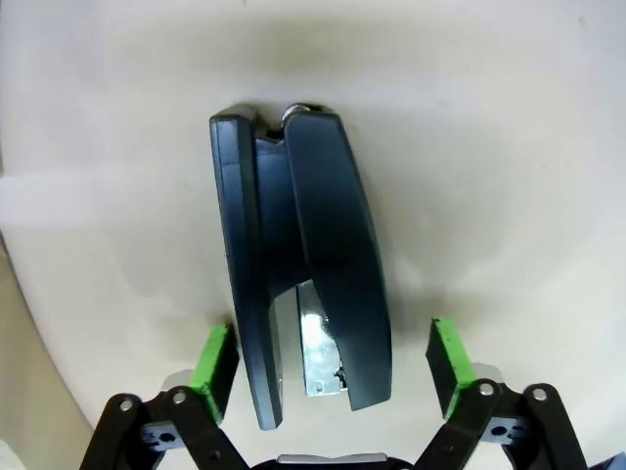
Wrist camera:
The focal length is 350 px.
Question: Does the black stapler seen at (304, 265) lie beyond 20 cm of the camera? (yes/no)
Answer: no

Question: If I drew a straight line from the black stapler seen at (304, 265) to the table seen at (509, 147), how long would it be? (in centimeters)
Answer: 8 cm

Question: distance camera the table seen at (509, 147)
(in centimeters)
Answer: 11 cm

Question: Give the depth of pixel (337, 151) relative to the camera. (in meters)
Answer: 0.09 m

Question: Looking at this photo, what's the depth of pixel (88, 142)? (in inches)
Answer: 4 in

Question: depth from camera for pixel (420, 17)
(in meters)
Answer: 0.09 m

